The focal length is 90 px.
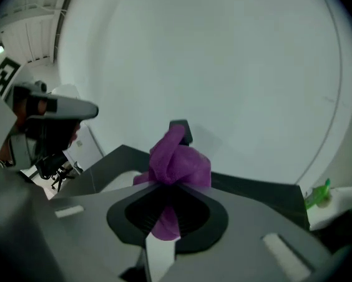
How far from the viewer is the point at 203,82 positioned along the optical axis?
0.169 m

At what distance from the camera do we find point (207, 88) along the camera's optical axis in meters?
0.171

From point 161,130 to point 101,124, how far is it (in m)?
0.475

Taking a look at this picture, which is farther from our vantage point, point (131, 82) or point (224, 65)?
point (131, 82)

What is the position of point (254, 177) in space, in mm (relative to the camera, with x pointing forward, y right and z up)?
(227, 233, -111)

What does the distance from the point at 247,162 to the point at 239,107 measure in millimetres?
148

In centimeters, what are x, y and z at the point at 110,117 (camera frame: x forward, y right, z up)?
(39.6, -32.3, 11.3)

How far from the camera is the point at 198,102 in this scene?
197 millimetres

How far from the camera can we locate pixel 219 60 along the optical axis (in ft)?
0.434

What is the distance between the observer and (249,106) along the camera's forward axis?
15.3 cm

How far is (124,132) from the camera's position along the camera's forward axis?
15.69 inches

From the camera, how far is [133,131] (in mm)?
361

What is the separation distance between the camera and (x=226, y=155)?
0.770ft

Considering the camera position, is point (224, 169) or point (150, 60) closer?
point (150, 60)

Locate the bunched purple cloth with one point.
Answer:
(175, 161)

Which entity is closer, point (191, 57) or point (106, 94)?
point (191, 57)

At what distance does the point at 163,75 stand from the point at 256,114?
224mm

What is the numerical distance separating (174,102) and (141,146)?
0.252 m
